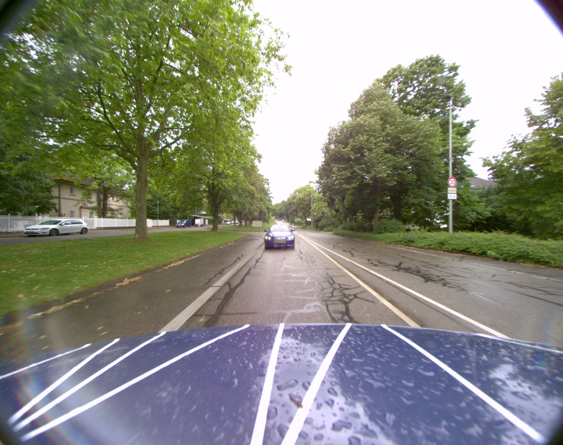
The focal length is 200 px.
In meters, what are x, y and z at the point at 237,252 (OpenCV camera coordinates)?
(-2.65, 1.64, 11.59)

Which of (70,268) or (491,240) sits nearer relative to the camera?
(70,268)

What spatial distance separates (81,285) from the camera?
5.17 meters

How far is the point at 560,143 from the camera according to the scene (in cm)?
1174

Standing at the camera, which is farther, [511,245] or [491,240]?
[491,240]

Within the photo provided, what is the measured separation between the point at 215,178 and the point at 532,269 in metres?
22.4

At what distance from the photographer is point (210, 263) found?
886 cm

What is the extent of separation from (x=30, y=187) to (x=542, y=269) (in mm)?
35812

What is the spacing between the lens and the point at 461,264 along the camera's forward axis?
10.2 meters

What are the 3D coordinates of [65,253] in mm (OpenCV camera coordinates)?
(-9198, 1227, 8394)

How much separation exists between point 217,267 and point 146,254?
4.11 metres

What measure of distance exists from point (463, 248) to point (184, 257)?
13800 mm

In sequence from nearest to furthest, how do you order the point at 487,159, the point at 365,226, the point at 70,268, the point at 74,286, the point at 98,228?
the point at 74,286
the point at 70,268
the point at 487,159
the point at 365,226
the point at 98,228

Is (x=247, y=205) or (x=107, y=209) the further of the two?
(x=107, y=209)

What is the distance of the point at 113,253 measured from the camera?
353 inches

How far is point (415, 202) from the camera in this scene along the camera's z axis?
16.5 m

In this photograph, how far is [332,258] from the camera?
8.94 meters

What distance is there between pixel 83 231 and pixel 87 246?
1257cm

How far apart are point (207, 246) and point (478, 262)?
574 inches

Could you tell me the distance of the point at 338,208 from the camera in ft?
132

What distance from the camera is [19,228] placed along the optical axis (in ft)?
59.2

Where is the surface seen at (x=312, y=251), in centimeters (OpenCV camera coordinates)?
(168, 152, 1104)

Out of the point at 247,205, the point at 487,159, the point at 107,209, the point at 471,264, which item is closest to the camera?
the point at 471,264
